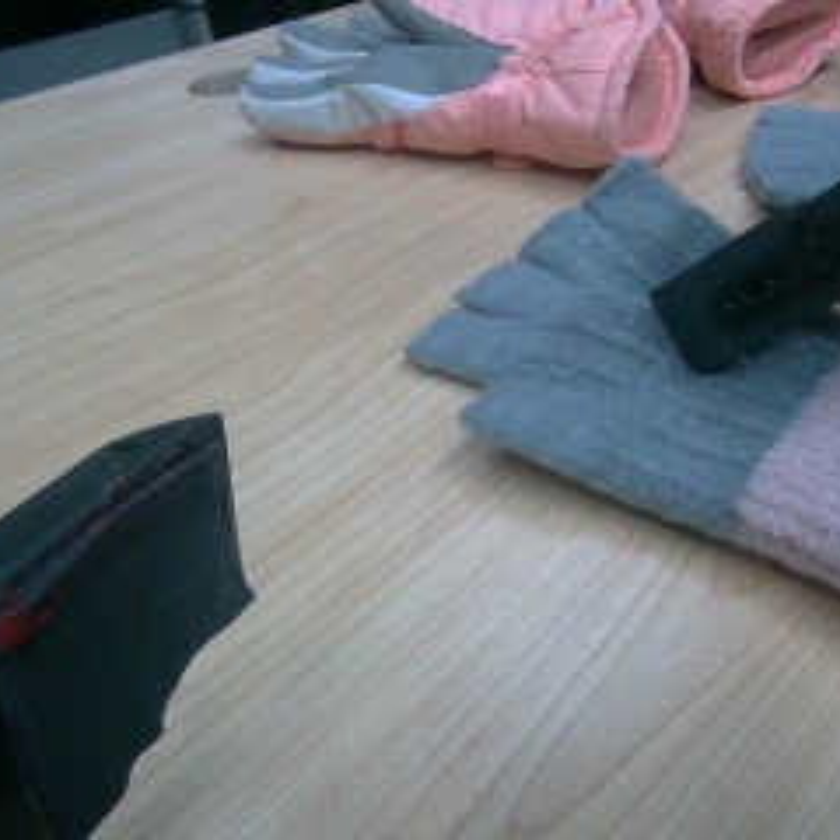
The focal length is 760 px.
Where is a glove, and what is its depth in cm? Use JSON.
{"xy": [526, 78], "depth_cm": 28.7}
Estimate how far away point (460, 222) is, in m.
0.276
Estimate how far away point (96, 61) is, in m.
1.114
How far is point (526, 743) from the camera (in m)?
0.129
